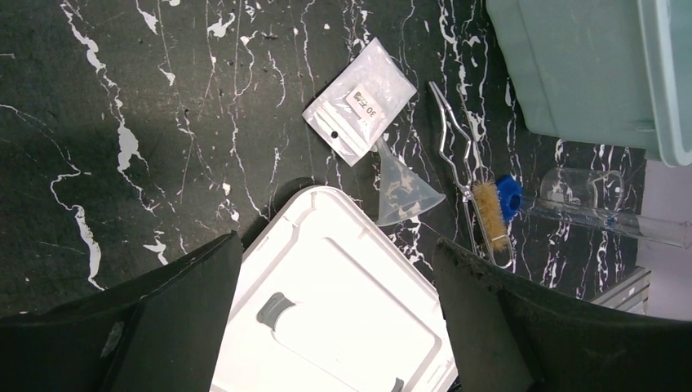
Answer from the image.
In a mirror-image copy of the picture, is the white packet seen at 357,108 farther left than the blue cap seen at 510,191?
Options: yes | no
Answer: no
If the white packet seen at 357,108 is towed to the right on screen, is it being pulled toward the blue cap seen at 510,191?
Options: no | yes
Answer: yes
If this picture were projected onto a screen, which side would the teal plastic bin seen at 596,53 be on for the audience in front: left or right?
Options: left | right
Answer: right
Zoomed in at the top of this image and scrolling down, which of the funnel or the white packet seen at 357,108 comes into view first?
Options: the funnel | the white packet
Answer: the white packet
